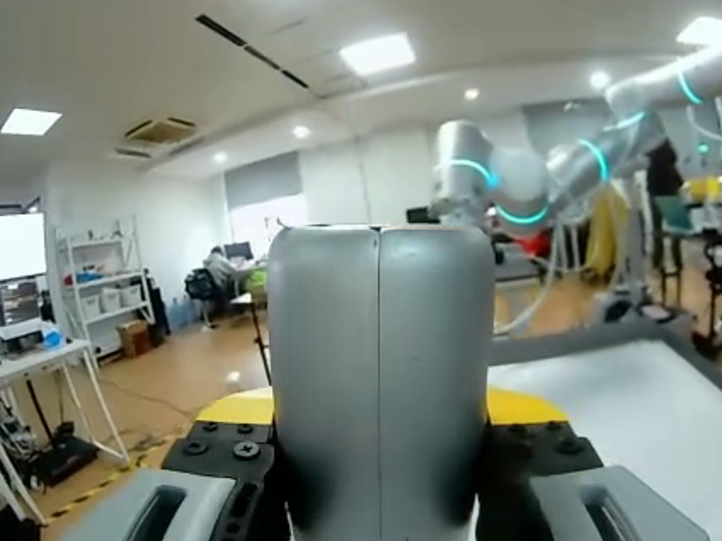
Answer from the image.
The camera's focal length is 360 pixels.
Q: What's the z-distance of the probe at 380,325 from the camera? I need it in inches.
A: around 2.8 inches
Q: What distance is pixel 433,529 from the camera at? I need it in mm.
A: around 74 millimeters
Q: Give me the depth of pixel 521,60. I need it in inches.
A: around 123.9 inches
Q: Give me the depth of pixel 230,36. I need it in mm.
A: around 2117 millimeters
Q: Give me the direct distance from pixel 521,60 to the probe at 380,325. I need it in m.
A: around 4.199 meters
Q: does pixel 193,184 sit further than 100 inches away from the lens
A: yes
